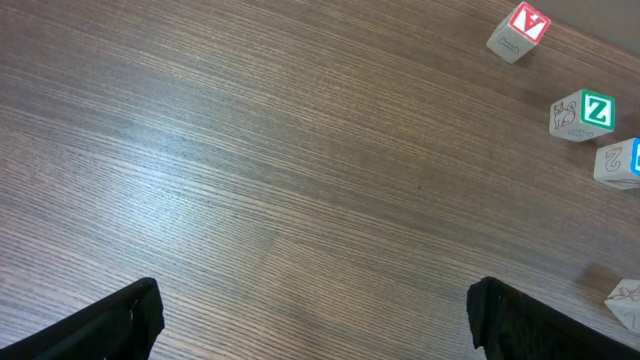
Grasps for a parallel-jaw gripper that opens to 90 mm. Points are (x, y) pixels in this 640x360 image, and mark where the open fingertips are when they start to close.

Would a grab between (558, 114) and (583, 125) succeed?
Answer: No

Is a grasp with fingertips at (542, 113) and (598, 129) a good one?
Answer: Yes

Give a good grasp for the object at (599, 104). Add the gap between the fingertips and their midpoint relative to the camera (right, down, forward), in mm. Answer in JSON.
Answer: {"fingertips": [[559, 79], [586, 165]], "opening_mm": 79, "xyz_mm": [217, -52, 278]}

